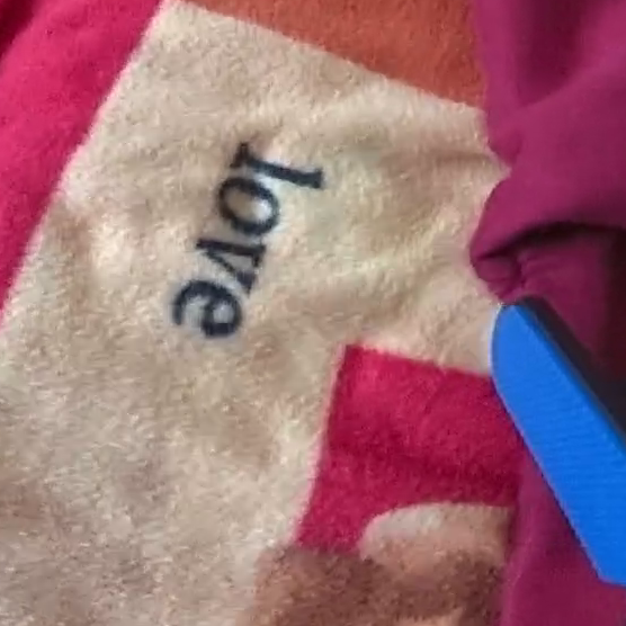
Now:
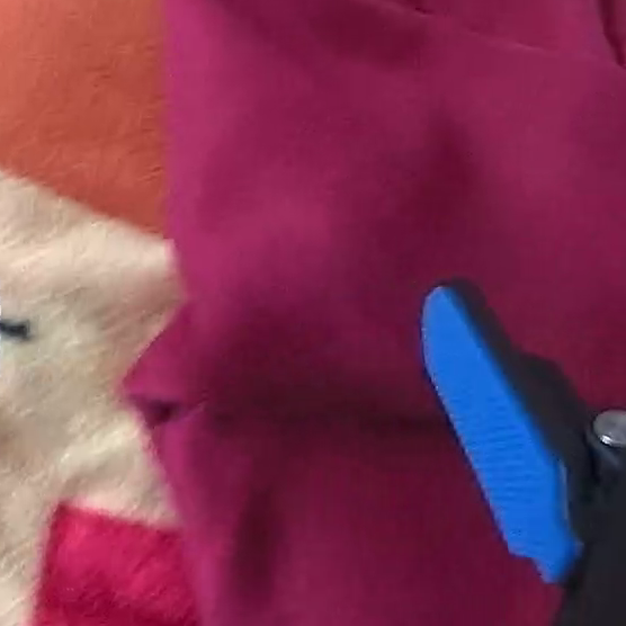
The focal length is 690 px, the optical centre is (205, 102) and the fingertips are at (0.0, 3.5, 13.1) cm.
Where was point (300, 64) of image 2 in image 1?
out of view
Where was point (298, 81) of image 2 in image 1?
out of view
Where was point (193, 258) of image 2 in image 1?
[512, 106]
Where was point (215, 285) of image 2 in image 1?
[540, 130]
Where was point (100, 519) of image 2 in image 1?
[390, 360]
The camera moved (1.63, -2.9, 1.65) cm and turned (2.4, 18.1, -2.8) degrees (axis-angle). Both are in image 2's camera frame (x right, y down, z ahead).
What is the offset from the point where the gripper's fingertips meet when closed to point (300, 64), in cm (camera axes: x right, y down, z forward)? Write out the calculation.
In image 1: out of view, so can't triangulate
Estimated depth ≈ 18.6 cm
Right of the camera = (x - centre x) * depth / focal length = (300 - 205) * 18.6 / 690 = 2.6 cm
Down from the camera = (y - centre y) * depth / focal length = (64 - 102) * 18.6 / 690 = -1.0 cm
From the fingertips = (right, down, depth) - fingertips = (2.6, -1.0, 18.6) - (0.0, 3.5, 13.1) = (2.6, -4.5, 5.5) cm
Between the fingers? no
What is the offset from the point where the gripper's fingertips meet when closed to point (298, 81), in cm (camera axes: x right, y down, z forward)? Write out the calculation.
In image 1: out of view, so can't triangulate
Estimated depth ≈ 18.3 cm
Right of the camera = (x - centre x) * depth / focal length = (298 - 205) * 18.3 / 690 = 2.5 cm
Down from the camera = (y - centre y) * depth / focal length = (81 - 102) * 18.3 / 690 = -0.6 cm
From the fingertips = (right, down, depth) - fingertips = (2.5, -0.6, 18.3) - (0.0, 3.5, 13.1) = (2.5, -4.1, 5.2) cm
Between the fingers? no
